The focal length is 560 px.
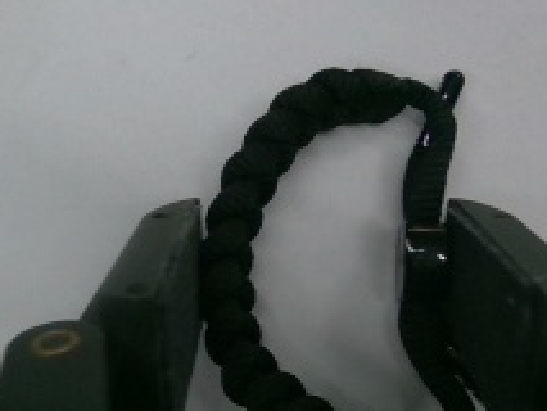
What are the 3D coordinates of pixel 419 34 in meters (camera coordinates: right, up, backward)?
(0.031, 0.036, -0.117)

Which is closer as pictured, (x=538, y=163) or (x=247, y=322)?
(x=247, y=322)

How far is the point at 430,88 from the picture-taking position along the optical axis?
113 mm

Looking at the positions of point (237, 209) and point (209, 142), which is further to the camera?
point (209, 142)

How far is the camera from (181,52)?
117mm

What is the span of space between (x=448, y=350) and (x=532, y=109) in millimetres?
57

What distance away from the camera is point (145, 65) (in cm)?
11.7

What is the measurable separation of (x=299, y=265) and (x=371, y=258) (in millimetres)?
14

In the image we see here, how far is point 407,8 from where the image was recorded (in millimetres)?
118

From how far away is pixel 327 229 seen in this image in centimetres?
11.2

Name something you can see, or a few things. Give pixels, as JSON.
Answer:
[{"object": "black braided bracelet", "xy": [332, 281]}]

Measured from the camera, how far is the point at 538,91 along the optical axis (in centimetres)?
11.5

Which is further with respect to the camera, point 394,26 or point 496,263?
point 394,26

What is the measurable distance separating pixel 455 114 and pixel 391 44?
2.0cm

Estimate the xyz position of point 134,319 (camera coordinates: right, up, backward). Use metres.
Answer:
(-0.016, -0.014, -0.066)

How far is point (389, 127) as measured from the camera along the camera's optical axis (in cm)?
11.5

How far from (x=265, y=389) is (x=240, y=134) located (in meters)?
0.05

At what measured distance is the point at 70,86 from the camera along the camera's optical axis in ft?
0.38
